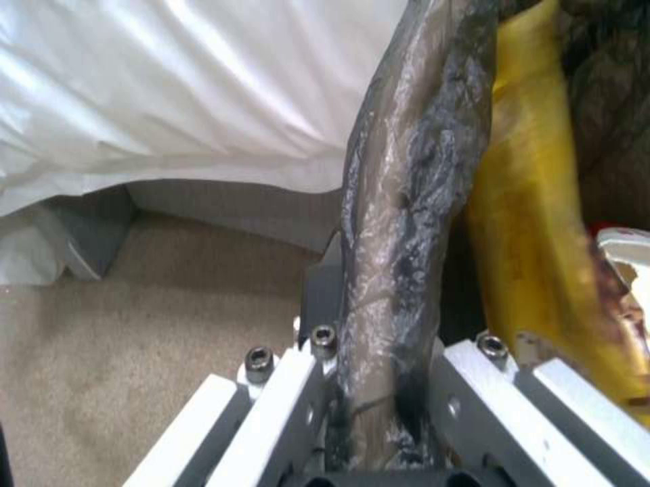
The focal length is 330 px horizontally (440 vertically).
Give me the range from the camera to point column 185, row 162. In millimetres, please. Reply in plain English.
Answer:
Point column 185, row 162 sits about 429 mm away.
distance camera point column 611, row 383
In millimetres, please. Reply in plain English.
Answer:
124 mm from the camera.
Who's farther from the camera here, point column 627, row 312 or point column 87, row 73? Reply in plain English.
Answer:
That would be point column 87, row 73.
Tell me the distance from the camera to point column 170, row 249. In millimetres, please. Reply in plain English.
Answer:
Around 698 mm.
